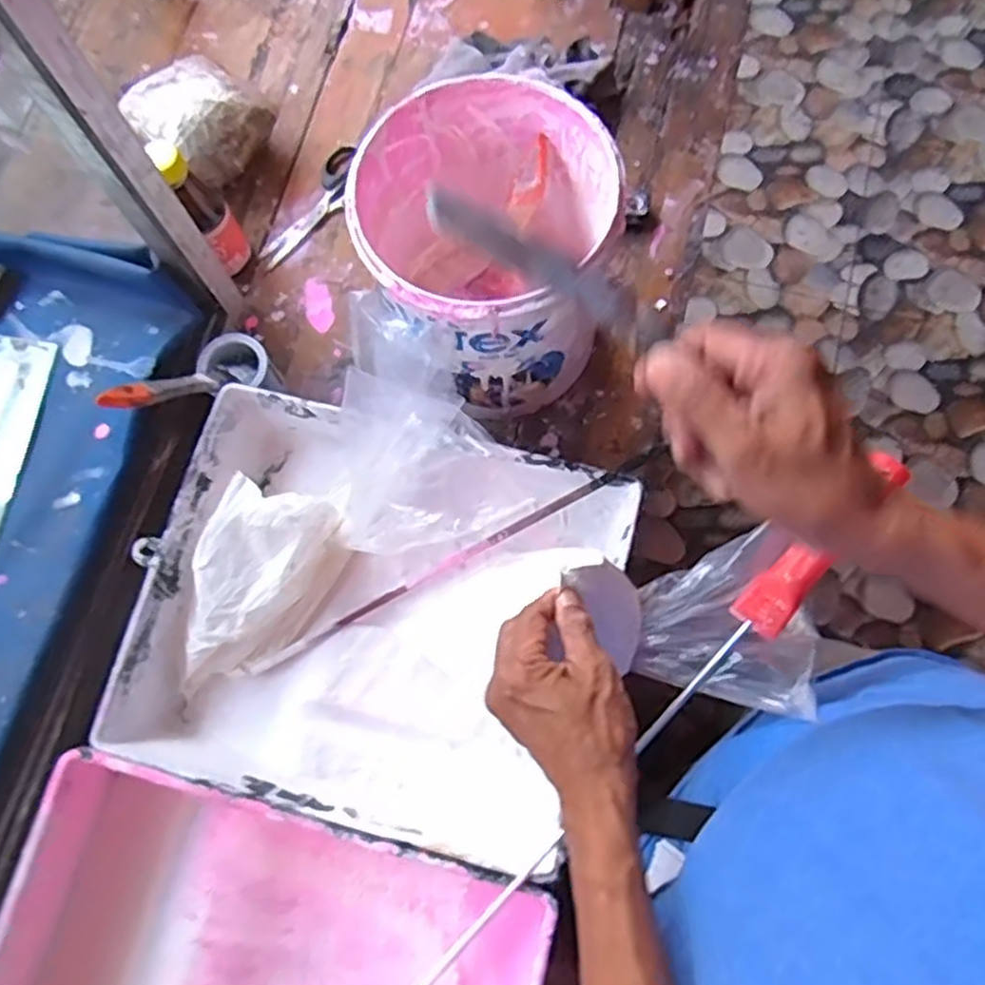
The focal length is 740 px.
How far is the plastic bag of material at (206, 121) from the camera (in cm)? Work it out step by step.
Edge pixels: (133, 84), (251, 162)
Real size ~ 13.2 cm
Size in pixels = sqrt((251 - 133)**2 + (162 - 84)**2) = 141 px
Depth = focal length * real size / size in pixels = 740 * 13.2 / 141 = 69.3 cm
